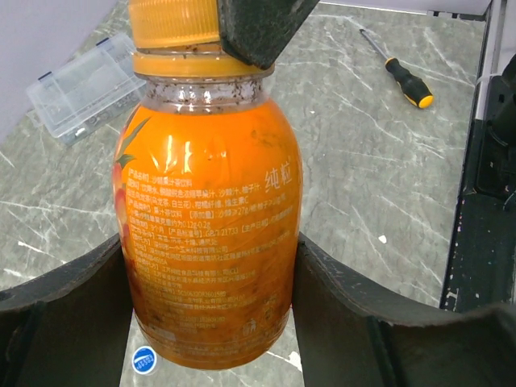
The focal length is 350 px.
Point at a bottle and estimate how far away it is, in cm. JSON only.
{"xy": [210, 183], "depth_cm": 8.9}
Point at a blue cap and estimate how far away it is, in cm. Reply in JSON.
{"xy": [140, 358], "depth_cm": 39.4}
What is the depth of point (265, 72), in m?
0.092
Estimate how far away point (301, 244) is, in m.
0.126
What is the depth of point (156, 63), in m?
0.088
